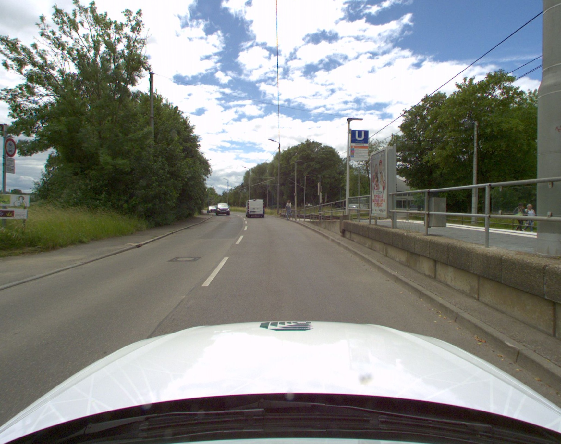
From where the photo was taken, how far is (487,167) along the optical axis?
26.4 metres

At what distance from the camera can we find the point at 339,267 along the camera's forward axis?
7.46 metres

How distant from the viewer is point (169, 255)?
9.50m

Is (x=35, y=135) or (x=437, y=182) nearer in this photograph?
(x=35, y=135)

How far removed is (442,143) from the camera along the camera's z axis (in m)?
31.7

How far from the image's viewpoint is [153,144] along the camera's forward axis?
18947 millimetres

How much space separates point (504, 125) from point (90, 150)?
28.3m

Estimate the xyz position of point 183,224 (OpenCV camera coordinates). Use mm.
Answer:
(-7050, 121, 22906)

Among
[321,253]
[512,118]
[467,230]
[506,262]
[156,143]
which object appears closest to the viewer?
[506,262]

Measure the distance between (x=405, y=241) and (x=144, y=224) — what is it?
14.6 m

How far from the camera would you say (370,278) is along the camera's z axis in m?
6.35

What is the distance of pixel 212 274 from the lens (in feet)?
23.0

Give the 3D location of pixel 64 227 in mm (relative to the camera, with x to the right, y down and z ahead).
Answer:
(-7655, 168, 11171)

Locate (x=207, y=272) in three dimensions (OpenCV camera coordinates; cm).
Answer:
(-163, 110, 710)

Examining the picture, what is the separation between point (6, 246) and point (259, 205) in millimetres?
24436

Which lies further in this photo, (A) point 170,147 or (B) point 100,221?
(A) point 170,147

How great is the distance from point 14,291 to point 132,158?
1283cm

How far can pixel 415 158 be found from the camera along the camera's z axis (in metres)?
37.1

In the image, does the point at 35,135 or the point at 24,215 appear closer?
the point at 24,215

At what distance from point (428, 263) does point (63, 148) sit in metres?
21.7

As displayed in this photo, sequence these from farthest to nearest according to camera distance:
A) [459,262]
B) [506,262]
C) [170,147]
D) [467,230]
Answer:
[170,147] > [467,230] > [459,262] > [506,262]

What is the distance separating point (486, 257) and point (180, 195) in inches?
932

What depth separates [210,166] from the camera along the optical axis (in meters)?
48.5
